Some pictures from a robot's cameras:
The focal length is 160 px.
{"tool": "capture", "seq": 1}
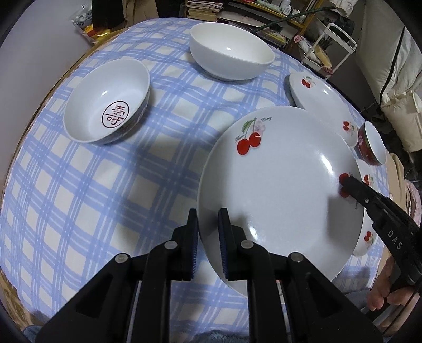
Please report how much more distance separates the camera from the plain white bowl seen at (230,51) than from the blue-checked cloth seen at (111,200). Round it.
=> About 8 cm
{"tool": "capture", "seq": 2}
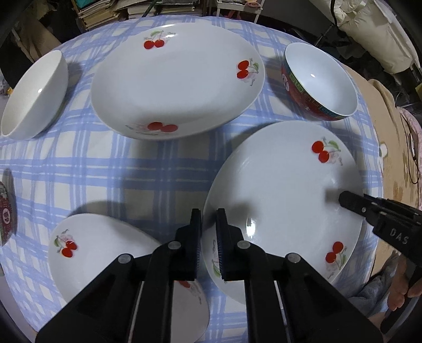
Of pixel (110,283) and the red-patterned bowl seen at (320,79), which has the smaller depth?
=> Pixel (110,283)
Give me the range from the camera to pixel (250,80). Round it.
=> About 15 cm
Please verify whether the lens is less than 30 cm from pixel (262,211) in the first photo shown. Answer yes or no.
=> Yes
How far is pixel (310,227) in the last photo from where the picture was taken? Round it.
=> About 15 cm
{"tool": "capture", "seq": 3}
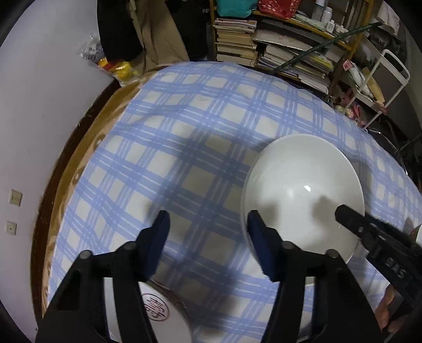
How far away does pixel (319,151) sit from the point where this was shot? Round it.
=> About 14 cm
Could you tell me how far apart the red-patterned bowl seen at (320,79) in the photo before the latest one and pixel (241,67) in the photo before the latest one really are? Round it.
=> About 12 cm
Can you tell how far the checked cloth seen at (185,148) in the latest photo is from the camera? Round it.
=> About 20 cm
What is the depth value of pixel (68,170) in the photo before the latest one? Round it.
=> About 13 cm
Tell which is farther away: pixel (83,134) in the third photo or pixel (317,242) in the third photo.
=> Pixel (83,134) in the third photo
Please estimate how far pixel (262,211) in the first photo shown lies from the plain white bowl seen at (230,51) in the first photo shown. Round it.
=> About 27 cm
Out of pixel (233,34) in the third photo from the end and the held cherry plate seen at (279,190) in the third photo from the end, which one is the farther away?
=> Pixel (233,34) in the third photo from the end
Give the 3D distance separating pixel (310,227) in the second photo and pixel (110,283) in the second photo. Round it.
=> About 18 cm
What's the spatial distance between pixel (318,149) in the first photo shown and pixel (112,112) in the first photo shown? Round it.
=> About 26 cm
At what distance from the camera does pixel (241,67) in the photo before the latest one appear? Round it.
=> About 16 cm
